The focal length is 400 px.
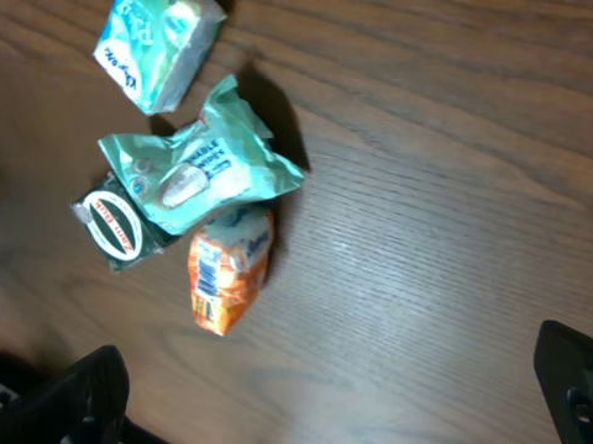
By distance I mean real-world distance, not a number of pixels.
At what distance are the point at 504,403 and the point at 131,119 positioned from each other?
1.028ft

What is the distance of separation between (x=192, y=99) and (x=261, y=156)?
0.07 metres

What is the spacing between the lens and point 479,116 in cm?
19.1

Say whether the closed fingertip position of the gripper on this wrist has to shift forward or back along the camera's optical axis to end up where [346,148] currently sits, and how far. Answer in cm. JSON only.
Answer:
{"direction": "forward", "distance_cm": 13.1}

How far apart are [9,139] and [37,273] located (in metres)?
0.14

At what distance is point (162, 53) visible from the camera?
0.21 metres

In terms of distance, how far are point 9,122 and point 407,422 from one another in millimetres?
392

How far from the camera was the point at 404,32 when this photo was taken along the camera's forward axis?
19.1cm

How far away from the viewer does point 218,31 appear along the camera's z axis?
0.23 m

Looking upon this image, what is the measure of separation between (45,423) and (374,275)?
0.20m

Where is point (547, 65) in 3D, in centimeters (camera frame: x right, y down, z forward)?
(11.3, -7.0, 17.2)

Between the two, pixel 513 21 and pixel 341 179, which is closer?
pixel 513 21

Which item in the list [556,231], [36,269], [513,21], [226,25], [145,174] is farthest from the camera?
[36,269]

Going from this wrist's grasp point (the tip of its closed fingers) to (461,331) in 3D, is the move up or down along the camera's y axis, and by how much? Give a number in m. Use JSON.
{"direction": "down", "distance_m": 0.033}

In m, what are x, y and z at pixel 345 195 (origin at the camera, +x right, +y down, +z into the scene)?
(0.029, -0.016, 0.238)

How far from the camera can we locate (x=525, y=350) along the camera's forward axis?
0.23m

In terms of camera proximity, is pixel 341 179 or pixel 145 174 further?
pixel 145 174

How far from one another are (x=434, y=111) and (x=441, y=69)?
20 millimetres

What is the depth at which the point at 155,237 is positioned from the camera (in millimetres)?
286

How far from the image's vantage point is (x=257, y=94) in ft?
0.77

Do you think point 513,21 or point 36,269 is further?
point 36,269

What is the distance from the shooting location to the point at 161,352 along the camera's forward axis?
381 millimetres

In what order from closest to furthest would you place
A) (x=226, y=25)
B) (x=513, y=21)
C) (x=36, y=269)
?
(x=513, y=21)
(x=226, y=25)
(x=36, y=269)

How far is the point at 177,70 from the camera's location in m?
0.22

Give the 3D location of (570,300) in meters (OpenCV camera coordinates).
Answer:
(0.148, 0.043, 0.208)

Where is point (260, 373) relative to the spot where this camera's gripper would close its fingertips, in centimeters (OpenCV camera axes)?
(-3.5, 9.1, 24.1)

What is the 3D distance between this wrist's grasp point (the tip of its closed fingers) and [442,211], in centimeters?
15.0
